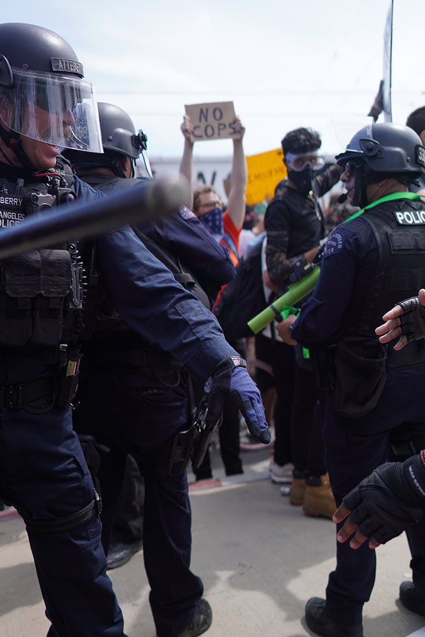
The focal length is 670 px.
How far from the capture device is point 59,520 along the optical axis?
2.01 m

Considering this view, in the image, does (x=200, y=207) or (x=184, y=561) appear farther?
(x=200, y=207)

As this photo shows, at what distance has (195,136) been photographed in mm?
4556

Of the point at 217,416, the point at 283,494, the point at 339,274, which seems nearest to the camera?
the point at 217,416

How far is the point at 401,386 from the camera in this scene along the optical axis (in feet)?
8.69

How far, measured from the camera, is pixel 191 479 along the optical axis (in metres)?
5.39

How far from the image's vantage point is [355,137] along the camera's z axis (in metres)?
2.85

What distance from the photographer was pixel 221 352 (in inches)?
80.3

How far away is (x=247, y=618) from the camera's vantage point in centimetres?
295

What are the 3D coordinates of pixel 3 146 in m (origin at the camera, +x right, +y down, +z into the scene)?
(-0.65, -0.53, 2.06)

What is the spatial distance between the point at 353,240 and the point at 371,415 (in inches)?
27.3

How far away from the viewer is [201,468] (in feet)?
15.8

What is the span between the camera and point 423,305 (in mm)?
2154

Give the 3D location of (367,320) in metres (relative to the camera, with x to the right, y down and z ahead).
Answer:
(0.62, 0.01, 2.68)

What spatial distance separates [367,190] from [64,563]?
1865 mm

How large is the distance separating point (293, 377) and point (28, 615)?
90.6 inches

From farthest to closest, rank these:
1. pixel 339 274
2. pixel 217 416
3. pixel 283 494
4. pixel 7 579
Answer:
pixel 283 494, pixel 7 579, pixel 339 274, pixel 217 416

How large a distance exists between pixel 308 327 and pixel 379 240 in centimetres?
46

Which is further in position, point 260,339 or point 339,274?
point 260,339

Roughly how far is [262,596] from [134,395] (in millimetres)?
1244

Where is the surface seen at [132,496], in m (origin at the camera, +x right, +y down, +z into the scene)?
(-0.43, 0.96, 3.64)

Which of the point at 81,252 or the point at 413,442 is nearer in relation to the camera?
the point at 81,252

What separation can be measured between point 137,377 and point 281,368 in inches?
83.9
